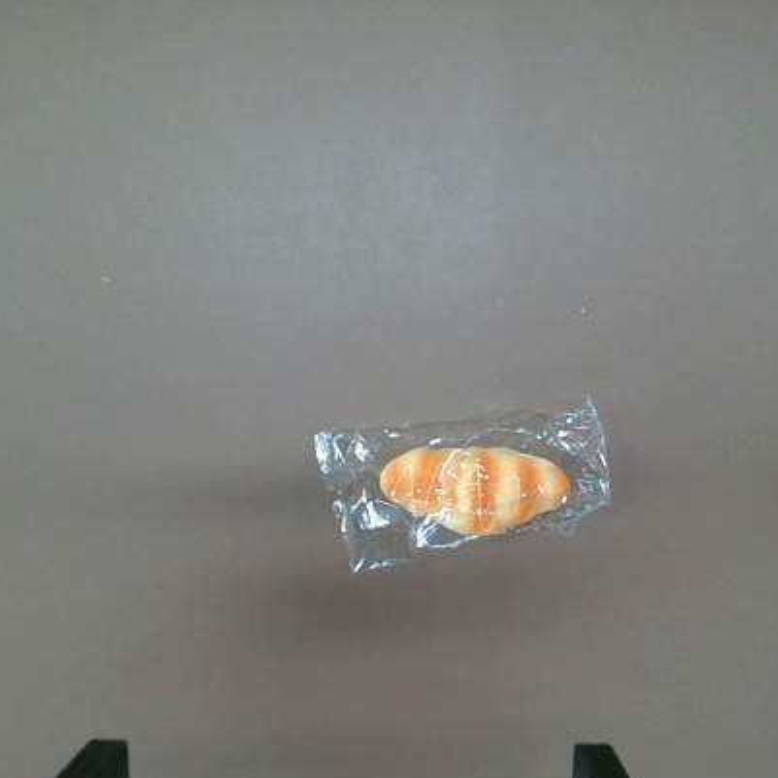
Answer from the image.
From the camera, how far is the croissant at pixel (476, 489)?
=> 520 mm
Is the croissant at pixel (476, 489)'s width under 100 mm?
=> yes
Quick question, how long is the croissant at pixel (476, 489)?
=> 130 mm
